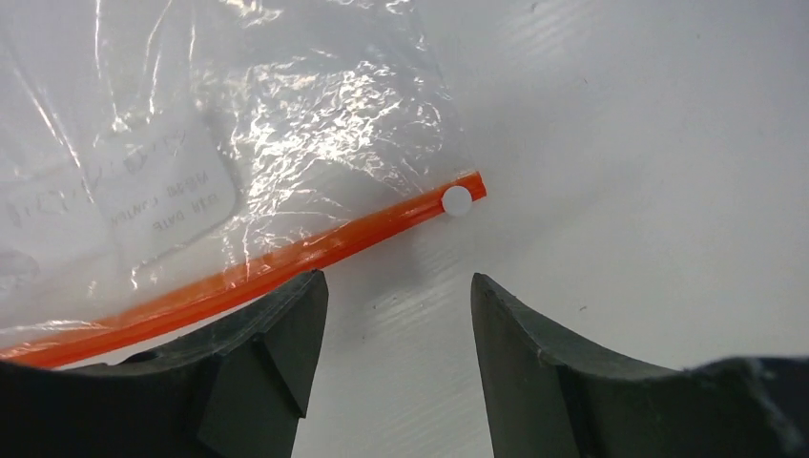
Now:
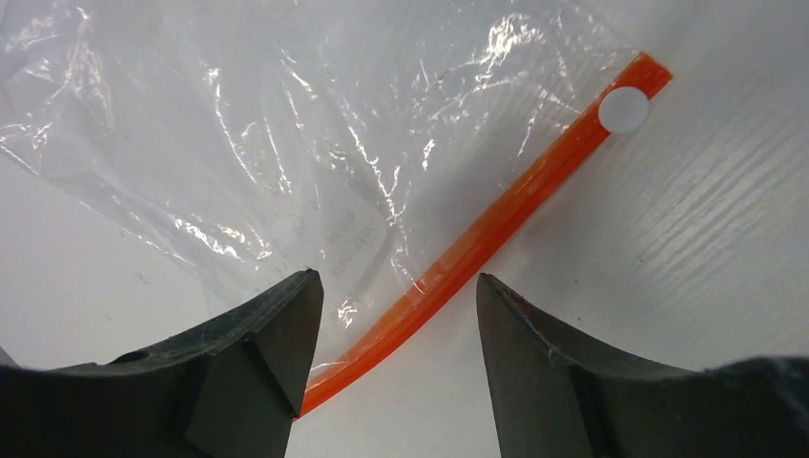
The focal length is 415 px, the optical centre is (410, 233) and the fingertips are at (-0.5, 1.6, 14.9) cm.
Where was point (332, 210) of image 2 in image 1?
[188, 165]
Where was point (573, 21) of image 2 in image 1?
[448, 120]
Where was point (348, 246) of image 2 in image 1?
[186, 205]
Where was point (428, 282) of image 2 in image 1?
[252, 270]
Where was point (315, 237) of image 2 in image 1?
[153, 181]
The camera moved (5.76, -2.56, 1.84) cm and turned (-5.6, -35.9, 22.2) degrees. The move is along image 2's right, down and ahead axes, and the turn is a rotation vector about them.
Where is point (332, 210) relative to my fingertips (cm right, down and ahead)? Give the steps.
Same point in image 1: (188, 165)
Lens distortion: small
With the camera's turn undone = (188, 165) rotated by (5.6, 35.9, -22.2) degrees = (444, 166)
Shift in x = 444 - 332 = 112 px
Pixels from centre = 444 - 410 = 34 px
Depth = (focal length * move right - pixels from centre * move ahead) / shift = (415 * 5.76 - 34 * 1.84) / 112 = (2390.4 - 62.56) / 112 = 2327.84 / 112 = 20.8 cm
Right of the camera = (x - centre x) * depth / focal length = (332 - 410) * 20.8 / 415 = -3.9 cm
Down from the camera = (y - centre y) * depth / focal length = (210 - 233) * 20.8 / 415 = -1.2 cm
From the fingertips = (right, down, depth) - fingertips = (-3.9, -1.2, 20.8) - (-0.5, 1.6, 14.9) = (-3.4, -2.8, 5.9) cm
Would the fingertips close on that exact spot? no
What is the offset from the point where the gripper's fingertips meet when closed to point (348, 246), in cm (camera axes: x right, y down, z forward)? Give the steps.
Same point in image 1: (186, 205)
Lens distortion: small
With the camera's turn undone = (186, 205) rotated by (5.6, 35.9, -22.2) degrees = (457, 199)
Shift in x = 457 - 348 = 109 px
Pixels from centre = 457 - 410 = 47 px
Depth = (focal length * move right - pixels from centre * move ahead) / shift = (415 * 5.76 - 47 * 1.84) / 109 = (2390.4 - 86.48) / 109 = 2303.92 / 109 = 21.1 cm
Right of the camera = (x - centre x) * depth / focal length = (348 - 410) * 21.1 / 415 = -3.2 cm
Down from the camera = (y - centre y) * depth / focal length = (246 - 233) * 21.1 / 415 = 0.7 cm
From the fingertips = (right, down, depth) - fingertips = (-3.2, 0.7, 21.1) - (-0.5, 1.6, 14.9) = (-2.7, -0.9, 6.2) cm
Would the fingertips close on that exact spot? no
